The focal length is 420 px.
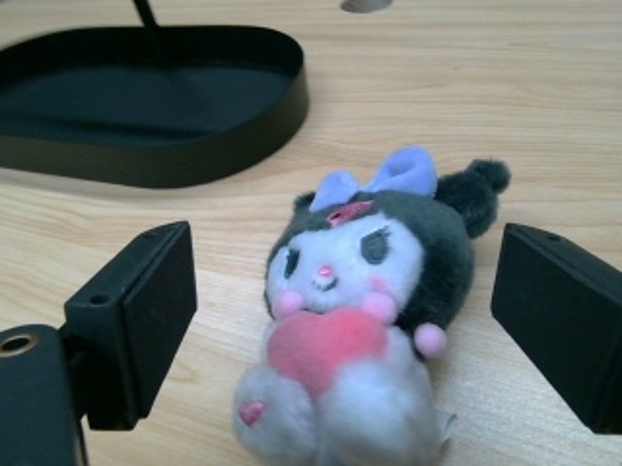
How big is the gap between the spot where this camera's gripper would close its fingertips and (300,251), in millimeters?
21

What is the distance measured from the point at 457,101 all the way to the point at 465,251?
0.168 m

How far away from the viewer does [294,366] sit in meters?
0.102

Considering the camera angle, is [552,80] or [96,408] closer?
[96,408]

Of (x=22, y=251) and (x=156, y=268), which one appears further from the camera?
(x=22, y=251)

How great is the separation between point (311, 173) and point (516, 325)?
0.162 meters

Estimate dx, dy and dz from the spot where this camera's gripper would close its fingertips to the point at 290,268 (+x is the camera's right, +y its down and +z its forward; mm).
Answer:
(-14, 4, 16)

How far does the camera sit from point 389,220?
127mm

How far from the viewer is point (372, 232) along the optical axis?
125 millimetres

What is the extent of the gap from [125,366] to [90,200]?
0.688 ft

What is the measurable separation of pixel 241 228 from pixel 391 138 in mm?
104

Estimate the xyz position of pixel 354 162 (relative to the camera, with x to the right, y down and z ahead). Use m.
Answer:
(0.025, -0.040, 0.239)

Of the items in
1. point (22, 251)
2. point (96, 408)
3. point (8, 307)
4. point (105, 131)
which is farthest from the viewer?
point (105, 131)

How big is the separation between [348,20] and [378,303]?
0.342 metres

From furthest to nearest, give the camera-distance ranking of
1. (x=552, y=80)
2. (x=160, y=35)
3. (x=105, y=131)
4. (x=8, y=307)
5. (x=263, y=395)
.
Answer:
(x=160, y=35) > (x=105, y=131) > (x=552, y=80) > (x=8, y=307) > (x=263, y=395)

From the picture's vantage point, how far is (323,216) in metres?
0.138

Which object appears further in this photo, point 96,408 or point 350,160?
point 350,160

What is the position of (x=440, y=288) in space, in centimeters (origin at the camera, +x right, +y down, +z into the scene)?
(3.8, 1.6, 12.4)

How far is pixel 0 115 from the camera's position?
0.340 meters

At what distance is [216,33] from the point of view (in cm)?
33.1

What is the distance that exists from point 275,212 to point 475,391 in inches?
4.89

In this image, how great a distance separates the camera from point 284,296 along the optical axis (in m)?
0.122

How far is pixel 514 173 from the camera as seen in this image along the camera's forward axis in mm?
216

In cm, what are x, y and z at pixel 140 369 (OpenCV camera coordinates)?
(-2.9, 2.3, 7.1)

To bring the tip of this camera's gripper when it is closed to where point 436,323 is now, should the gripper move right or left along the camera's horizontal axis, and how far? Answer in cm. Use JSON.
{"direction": "right", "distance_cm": 2.9}

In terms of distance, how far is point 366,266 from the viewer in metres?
0.120

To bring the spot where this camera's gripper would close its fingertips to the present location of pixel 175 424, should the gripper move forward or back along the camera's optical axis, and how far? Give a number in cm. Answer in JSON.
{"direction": "forward", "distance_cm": 3.8}
